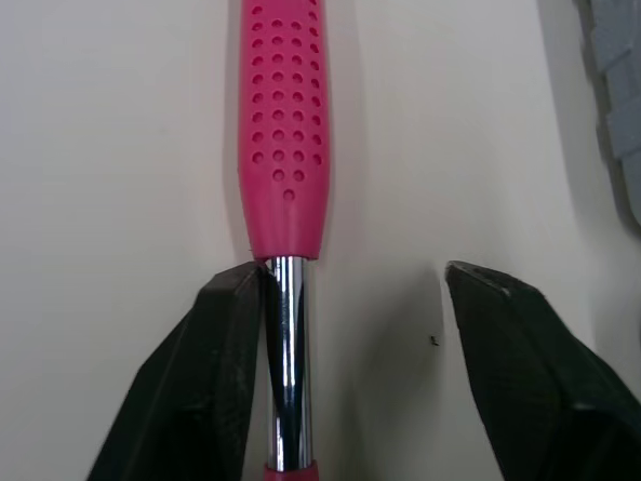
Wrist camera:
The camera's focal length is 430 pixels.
i need the depth for the chrome shaft at (x=288, y=343)
In inches, please. Return JSON.

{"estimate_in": 3.8}

how far is it the surface at (x=404, y=344) to the chrome shaft at (x=288, y=343)
In inches, please. Return JSON.

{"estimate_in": 1.1}

Tell me if the surface at (x=351, y=373) is nearer to the camera than 10 in. Return JSON.

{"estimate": true}

Does the surface at (x=314, y=218) or the surface at (x=203, y=330) sit farther from the camera? Return JSON.

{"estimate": "surface at (x=314, y=218)"}

